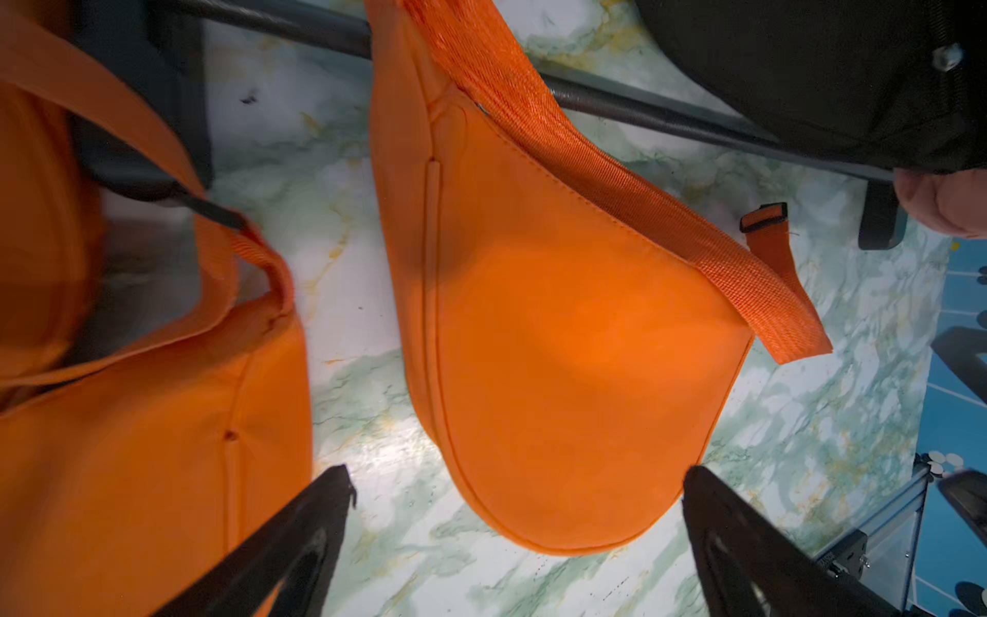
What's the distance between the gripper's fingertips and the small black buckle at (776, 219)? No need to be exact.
0.28 m from the fingertips.
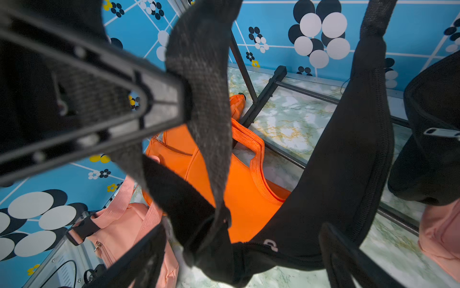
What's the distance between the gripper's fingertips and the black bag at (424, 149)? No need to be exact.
0.28 m from the fingertips.
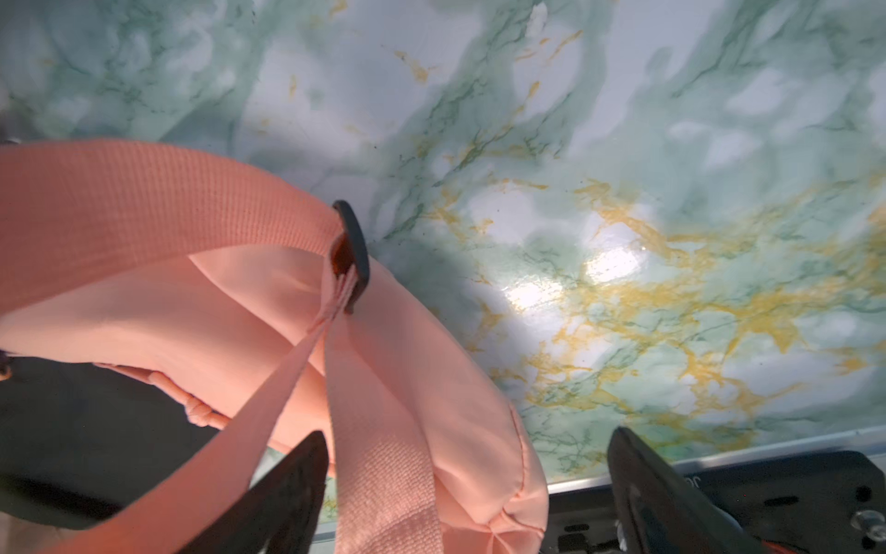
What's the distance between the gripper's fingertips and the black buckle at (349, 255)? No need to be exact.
0.08 m from the fingertips.
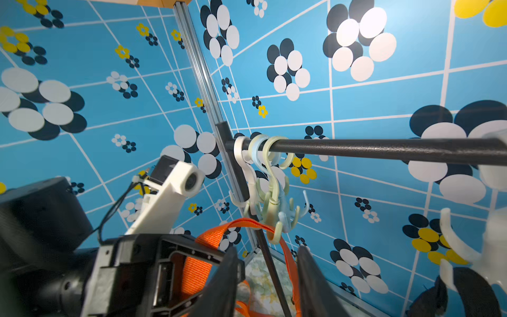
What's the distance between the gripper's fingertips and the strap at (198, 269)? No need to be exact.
0.11 m from the fingertips.
